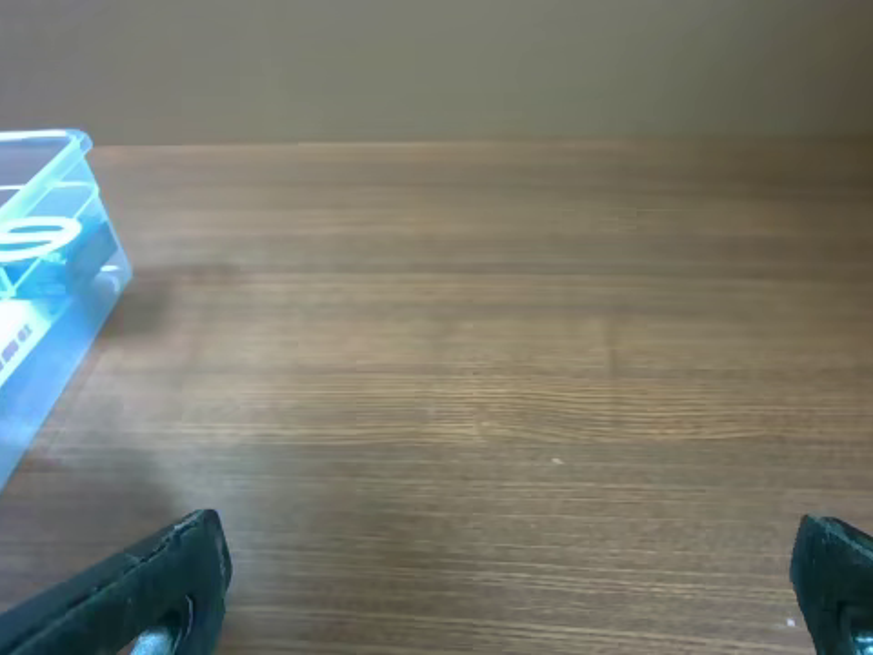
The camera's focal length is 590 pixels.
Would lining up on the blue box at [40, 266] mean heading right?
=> no
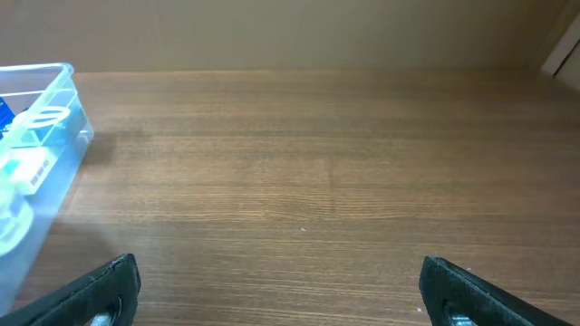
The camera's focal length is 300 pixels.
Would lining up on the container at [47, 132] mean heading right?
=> no
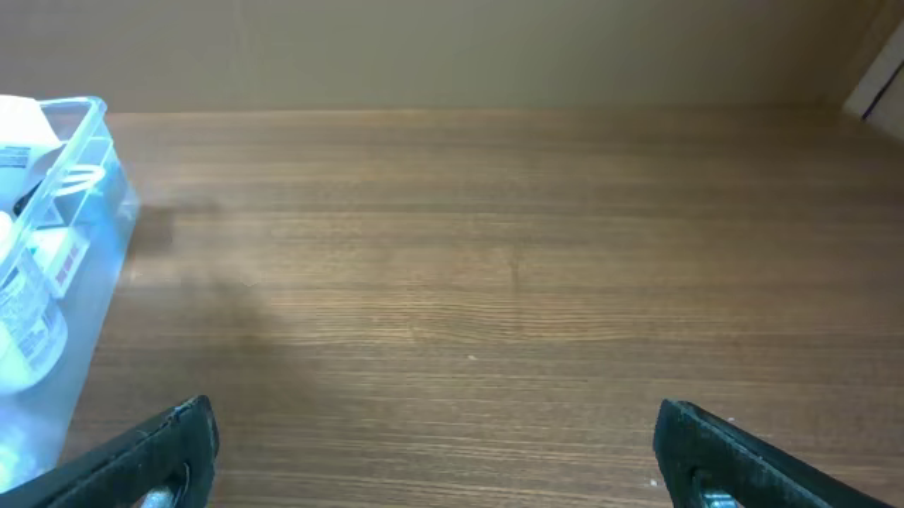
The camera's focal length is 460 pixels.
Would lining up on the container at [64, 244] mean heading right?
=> no
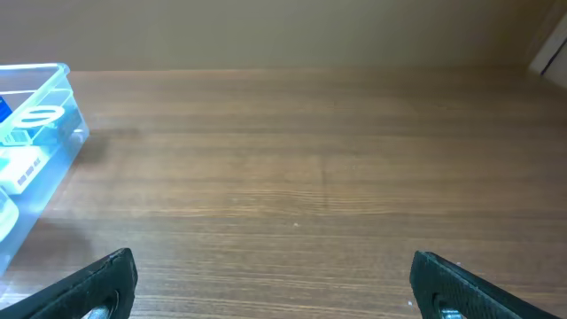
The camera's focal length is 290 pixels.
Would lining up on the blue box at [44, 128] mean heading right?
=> no
